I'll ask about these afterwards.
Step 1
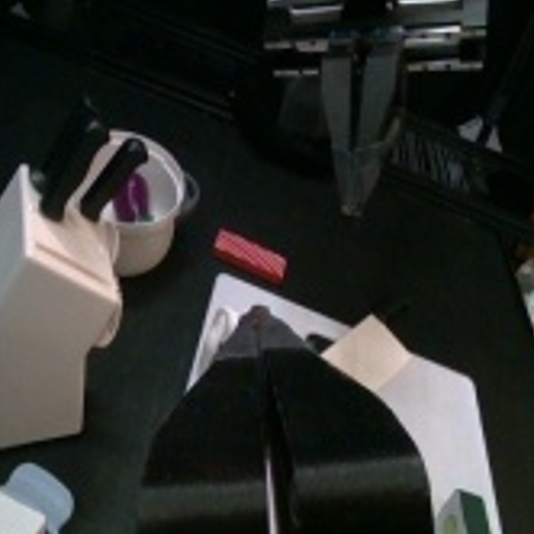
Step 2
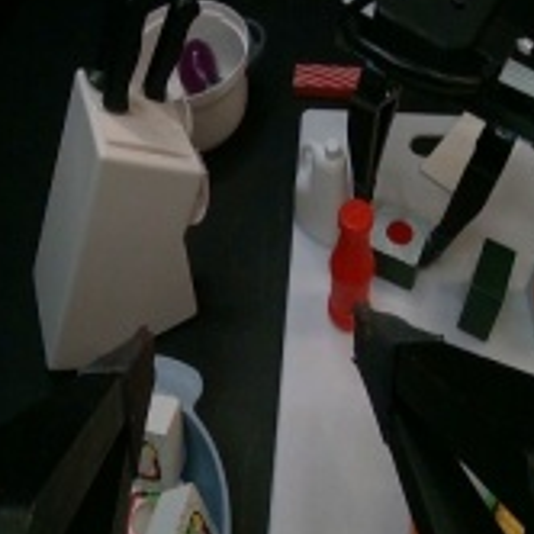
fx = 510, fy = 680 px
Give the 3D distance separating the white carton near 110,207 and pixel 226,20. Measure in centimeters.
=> 22.8 centimeters
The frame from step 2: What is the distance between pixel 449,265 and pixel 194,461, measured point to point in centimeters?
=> 20.3 centimeters
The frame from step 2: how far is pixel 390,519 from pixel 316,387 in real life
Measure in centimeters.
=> 7.1 centimeters
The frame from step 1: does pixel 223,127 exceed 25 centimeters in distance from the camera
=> Yes
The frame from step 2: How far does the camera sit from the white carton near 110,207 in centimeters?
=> 26.7 centimeters
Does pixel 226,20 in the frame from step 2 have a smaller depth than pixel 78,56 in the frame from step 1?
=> Yes
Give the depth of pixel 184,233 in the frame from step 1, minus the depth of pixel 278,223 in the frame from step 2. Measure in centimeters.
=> 11.0 centimeters
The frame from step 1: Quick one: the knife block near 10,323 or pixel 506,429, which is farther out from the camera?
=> Pixel 506,429
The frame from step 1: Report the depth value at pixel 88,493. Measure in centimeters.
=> 31.7 centimeters
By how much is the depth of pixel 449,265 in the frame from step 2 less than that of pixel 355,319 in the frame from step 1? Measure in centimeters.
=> 13.7 centimeters
